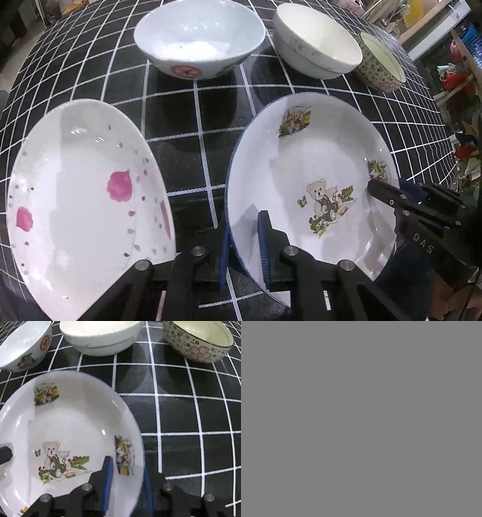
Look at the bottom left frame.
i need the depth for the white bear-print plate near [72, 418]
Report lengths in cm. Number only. 14
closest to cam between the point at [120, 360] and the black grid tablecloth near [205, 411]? black grid tablecloth near [205, 411]
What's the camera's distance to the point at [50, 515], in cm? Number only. 6
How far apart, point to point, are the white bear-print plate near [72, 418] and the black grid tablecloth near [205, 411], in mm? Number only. 159
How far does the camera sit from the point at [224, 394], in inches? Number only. 6
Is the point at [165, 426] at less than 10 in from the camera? Yes
